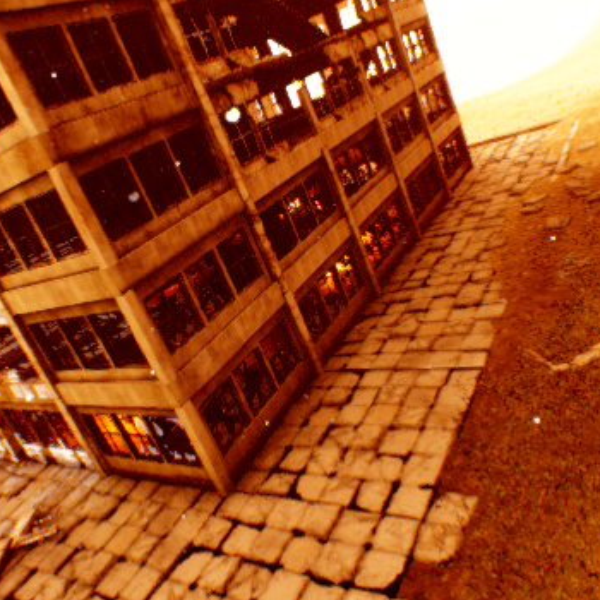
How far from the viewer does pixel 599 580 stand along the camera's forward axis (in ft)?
27.5

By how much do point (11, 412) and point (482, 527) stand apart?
16.1 metres

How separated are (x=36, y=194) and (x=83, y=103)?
2.23m

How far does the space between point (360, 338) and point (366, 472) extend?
6.37 metres

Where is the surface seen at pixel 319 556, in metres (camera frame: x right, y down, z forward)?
(0.33, 4.86, 10.82)

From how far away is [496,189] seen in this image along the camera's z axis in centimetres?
2685

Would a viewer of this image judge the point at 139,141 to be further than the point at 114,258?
Yes

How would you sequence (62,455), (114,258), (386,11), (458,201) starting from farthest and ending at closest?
(458,201) → (386,11) → (62,455) → (114,258)

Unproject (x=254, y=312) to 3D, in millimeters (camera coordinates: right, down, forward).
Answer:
(-1302, 317, 15122)

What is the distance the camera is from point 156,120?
12.9m

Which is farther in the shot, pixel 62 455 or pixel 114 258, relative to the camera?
pixel 62 455

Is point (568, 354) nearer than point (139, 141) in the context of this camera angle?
No

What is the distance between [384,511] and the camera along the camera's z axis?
11456mm

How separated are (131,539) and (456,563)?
7.77 m

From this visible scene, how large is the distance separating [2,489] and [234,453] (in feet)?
31.6

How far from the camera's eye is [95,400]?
47.8ft

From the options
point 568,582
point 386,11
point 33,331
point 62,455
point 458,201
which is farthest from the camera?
point 458,201

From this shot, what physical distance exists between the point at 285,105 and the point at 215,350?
25.4m

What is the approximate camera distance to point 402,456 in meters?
12.7

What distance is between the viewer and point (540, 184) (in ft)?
81.7

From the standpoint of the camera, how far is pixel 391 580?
10021 mm

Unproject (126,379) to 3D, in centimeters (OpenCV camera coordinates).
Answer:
(-438, 196, 1350)

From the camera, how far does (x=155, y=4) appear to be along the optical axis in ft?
43.4
